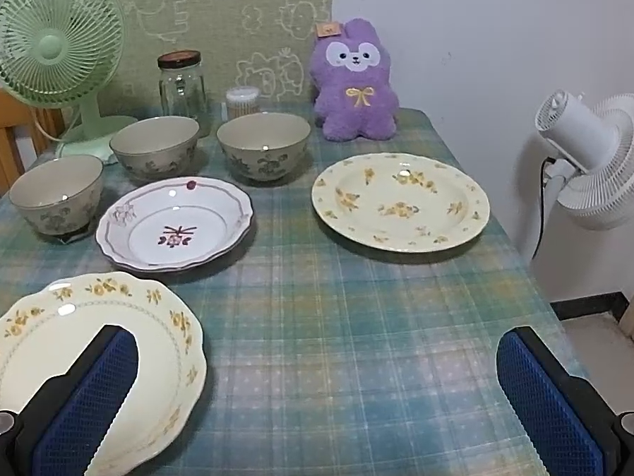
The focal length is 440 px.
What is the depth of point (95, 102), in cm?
65.9
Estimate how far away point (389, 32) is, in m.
0.757
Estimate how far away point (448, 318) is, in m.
0.379
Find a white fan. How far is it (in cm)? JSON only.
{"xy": [615, 147], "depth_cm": 67.1}
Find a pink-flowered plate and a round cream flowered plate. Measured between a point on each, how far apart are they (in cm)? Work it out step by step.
Pink-flowered plate: pixel (176, 223), depth ≈ 49.4 cm
Round cream flowered plate: pixel (391, 201), depth ≈ 53.6 cm
Gap across the image ≈ 25.9 cm
Depth gap = 53.6 − 49.4 = 4.2 cm
Straight-line distance = √(gap across the image² + depth gap²) = √(25.9² + 4.2²) = 26.2 cm
